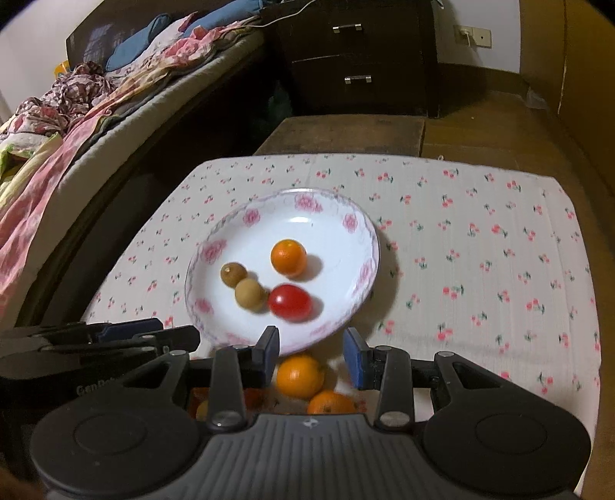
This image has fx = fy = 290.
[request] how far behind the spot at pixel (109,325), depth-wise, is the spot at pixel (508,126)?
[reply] 613 mm.
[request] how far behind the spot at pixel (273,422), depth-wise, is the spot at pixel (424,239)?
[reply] 209 mm.
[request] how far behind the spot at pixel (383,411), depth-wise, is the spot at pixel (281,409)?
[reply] 146 mm.
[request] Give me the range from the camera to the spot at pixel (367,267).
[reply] 231 mm.
